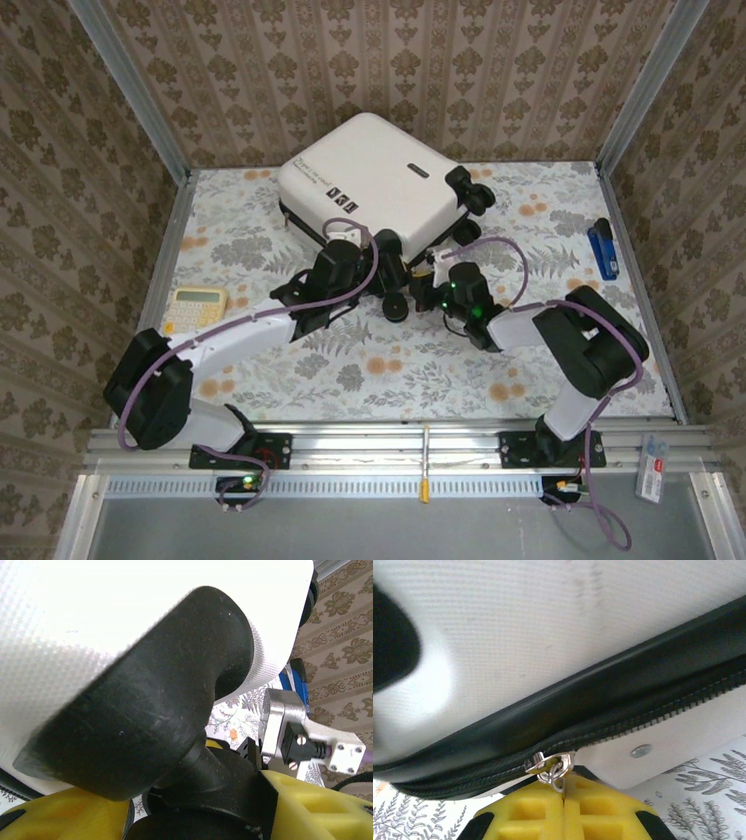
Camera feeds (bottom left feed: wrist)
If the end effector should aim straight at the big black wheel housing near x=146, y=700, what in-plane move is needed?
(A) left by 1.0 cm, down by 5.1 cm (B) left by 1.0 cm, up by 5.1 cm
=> (B)
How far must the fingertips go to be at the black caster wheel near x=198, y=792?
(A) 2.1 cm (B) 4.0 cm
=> (A)
